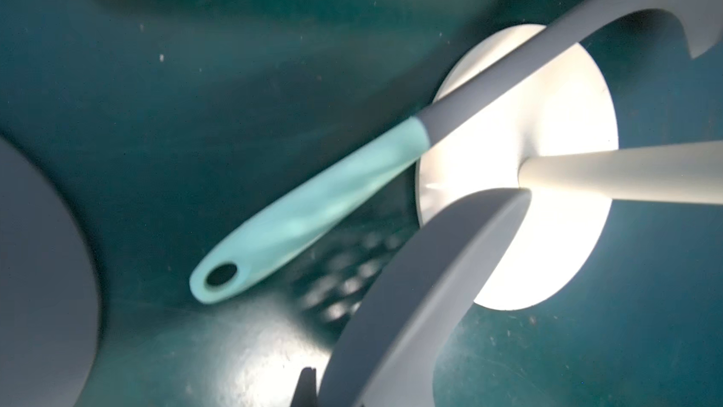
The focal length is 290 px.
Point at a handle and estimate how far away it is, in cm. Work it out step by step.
Position in the image: (274, 236)
Edge pixels: (192, 293), (425, 131)
Apparent size = sqrt((425 - 192)^2 + (293 - 131)^2) = 284 px
True size ≈ 11.5 cm
Depth = focal length * true size / apparent size = 290 * 11.5 / 284 = 11.7 cm
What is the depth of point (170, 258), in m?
0.111
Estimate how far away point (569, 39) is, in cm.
12.4
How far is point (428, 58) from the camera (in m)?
0.133
